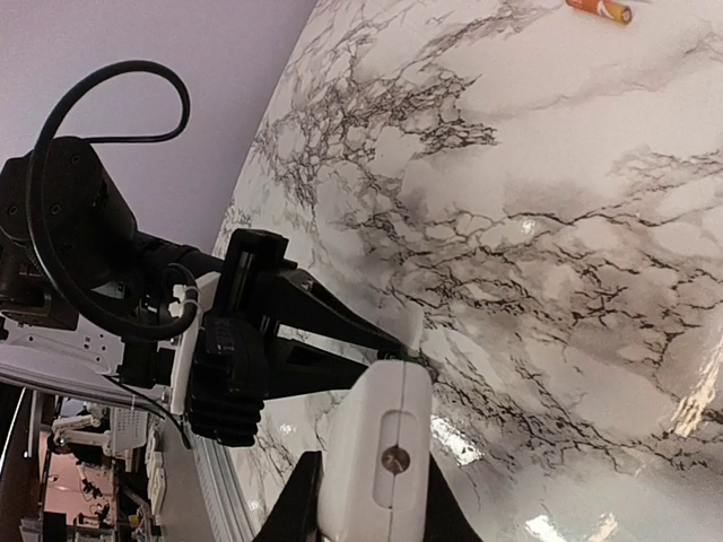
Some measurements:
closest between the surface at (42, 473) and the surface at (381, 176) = The surface at (381, 176)
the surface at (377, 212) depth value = 10.9 in
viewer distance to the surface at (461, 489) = 6.4 in
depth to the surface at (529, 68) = 7.4 in
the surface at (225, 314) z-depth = 7.4 in
